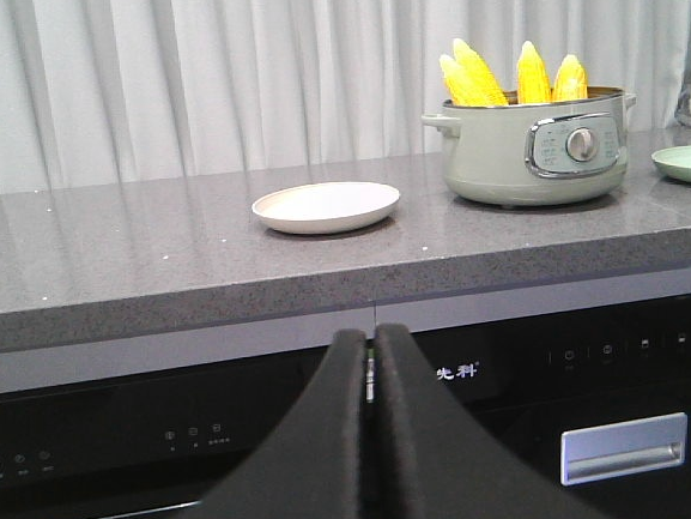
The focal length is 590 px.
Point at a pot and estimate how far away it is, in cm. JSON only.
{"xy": [556, 152], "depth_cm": 70.2}
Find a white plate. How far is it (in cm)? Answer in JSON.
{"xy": [327, 206], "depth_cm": 82.6}
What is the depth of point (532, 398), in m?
0.694
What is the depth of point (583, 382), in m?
0.699
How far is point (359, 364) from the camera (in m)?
0.097
